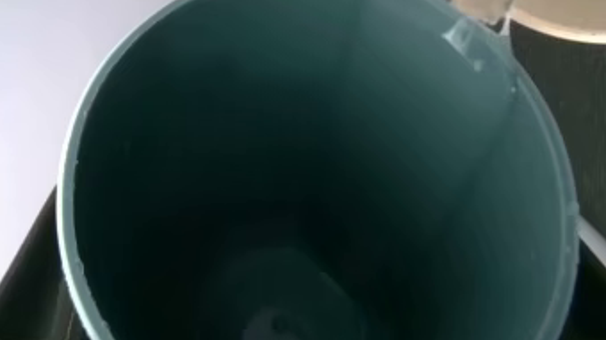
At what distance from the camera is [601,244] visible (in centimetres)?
30.2

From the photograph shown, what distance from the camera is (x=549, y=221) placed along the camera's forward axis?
0.080 m

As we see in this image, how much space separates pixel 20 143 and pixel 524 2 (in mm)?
268

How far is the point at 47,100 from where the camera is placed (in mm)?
318

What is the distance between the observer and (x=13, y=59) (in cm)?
32.1

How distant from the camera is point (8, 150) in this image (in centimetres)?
30.3

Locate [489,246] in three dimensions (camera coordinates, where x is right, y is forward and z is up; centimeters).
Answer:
(3.0, 9.8, -1.3)

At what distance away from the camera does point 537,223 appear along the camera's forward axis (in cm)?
8.3

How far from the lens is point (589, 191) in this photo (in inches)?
11.51

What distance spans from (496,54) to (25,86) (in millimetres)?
300

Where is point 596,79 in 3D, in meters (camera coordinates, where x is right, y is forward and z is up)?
(0.121, 0.255, 0.037)

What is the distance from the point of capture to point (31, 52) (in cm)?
32.4

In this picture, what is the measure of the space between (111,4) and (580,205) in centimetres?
27.9

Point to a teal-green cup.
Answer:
[318, 210]
